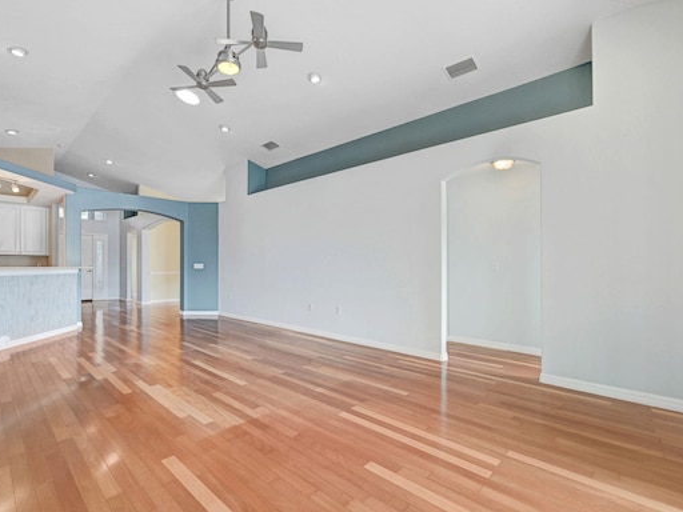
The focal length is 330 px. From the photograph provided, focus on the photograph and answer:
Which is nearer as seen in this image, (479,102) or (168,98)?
(479,102)

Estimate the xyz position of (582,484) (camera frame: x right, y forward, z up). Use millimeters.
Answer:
(1271, 1827, -1219)

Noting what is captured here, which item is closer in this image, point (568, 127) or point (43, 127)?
point (568, 127)

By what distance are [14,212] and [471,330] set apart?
28.8 feet

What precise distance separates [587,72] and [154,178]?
8973 mm

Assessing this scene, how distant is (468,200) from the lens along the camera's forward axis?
5196 millimetres

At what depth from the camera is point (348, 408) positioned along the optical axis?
2.73 metres

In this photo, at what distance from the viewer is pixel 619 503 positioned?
5.55ft

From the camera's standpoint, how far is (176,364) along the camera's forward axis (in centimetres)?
381

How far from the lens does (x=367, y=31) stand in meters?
3.55

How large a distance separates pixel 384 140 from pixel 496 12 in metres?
2.17

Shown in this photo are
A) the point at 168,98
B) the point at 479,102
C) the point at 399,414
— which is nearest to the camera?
the point at 399,414

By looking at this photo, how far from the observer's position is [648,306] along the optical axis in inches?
119

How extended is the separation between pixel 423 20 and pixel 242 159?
4.72m

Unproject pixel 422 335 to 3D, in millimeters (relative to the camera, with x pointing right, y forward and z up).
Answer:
(1036, 4404, -1044)

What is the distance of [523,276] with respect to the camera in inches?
186

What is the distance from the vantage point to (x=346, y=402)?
2.88 metres

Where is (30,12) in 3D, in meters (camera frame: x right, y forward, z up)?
(-3.06, 3.12, 2.38)

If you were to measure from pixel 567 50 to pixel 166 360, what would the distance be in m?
5.58

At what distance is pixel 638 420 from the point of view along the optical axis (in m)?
2.67

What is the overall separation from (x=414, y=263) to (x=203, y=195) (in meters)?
7.01

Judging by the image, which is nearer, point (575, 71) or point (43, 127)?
point (575, 71)

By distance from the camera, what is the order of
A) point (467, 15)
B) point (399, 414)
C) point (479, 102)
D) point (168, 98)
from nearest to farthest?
point (399, 414) < point (467, 15) < point (479, 102) < point (168, 98)
